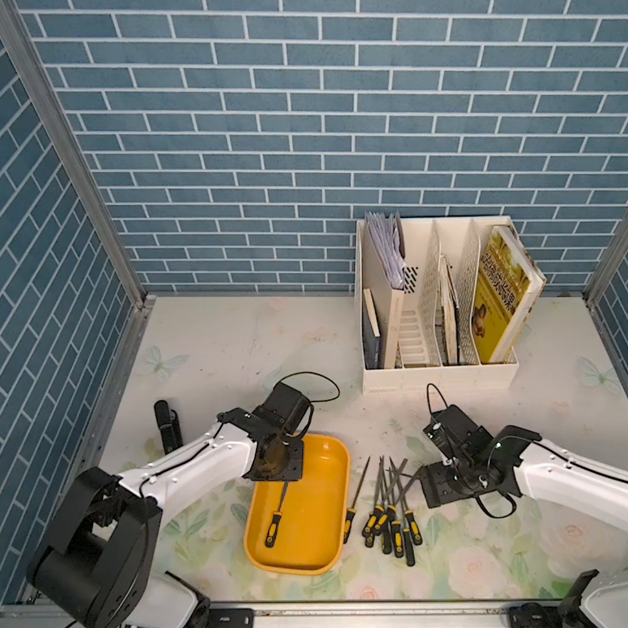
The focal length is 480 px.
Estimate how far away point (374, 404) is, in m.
1.030
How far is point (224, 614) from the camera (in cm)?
76.7
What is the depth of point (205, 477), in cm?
54.0
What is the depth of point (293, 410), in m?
0.731
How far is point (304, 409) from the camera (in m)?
0.748
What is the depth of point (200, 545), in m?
0.846
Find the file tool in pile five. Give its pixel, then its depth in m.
(407, 543), 0.837 m
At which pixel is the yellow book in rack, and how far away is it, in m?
(510, 285), 0.941 m
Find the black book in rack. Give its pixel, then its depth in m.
(374, 346), 0.933 m
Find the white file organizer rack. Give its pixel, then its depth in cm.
(442, 309), 93.4 cm
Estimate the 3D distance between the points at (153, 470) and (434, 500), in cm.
46.5
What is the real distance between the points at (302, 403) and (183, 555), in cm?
36.4
